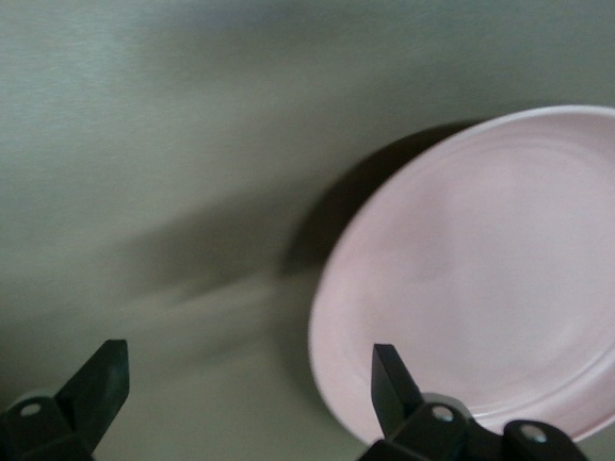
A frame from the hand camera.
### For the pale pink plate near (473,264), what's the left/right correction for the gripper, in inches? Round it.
From here, 4 inches to the right.

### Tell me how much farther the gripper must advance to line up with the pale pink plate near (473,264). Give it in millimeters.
43 millimeters along the approach axis.

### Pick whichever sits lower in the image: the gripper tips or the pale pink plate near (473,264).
In the image, the gripper tips appear lower than the pale pink plate near (473,264).

